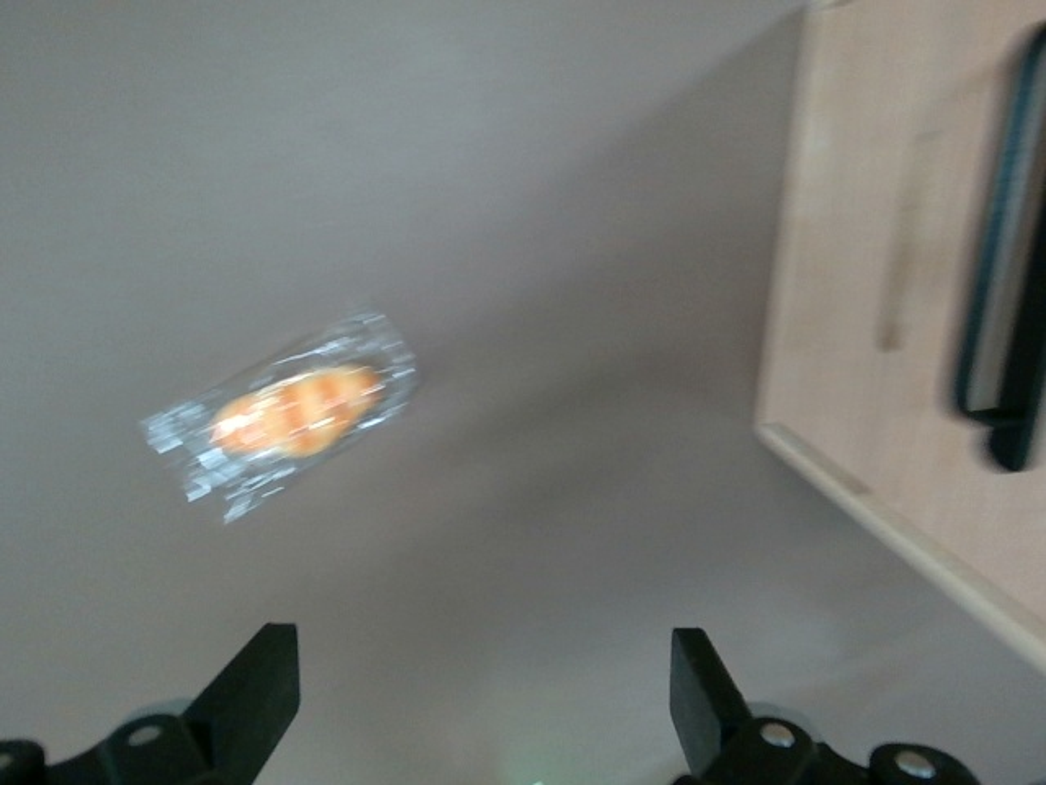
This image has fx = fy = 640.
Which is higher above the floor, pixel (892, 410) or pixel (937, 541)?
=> pixel (937, 541)
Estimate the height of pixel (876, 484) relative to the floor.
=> approx. 154 millimeters
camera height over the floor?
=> approx. 499 millimeters
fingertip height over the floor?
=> approx. 358 millimeters
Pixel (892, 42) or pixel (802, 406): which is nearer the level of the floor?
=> pixel (802, 406)
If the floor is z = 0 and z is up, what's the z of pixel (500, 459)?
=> approx. 0 millimeters
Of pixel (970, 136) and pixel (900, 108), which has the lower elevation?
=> pixel (900, 108)
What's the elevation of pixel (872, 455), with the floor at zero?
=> approx. 147 millimeters
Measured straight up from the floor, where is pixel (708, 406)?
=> approx. 0 millimeters
